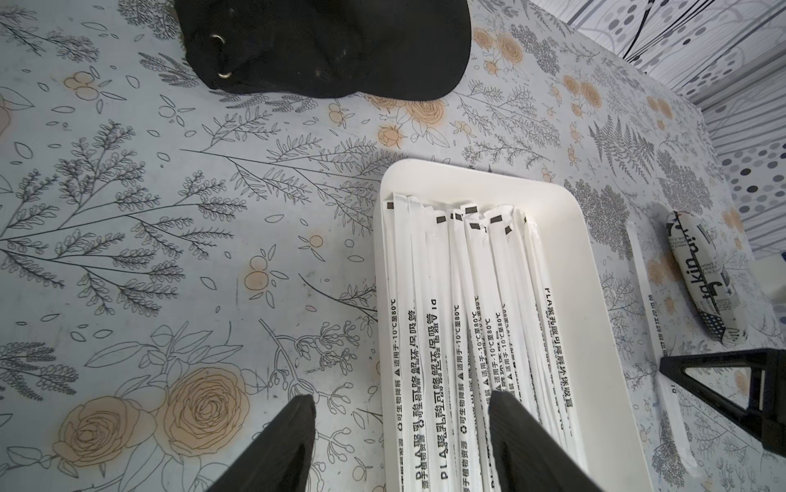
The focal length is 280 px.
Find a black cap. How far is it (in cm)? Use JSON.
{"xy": [322, 46], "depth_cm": 18.8}
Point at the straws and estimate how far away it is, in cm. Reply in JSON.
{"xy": [429, 297], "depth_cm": 19.6}
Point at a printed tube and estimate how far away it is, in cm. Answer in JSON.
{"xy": [697, 276], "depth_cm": 32.6}
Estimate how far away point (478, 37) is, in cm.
31.2
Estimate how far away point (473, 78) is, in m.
0.290
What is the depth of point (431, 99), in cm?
25.6
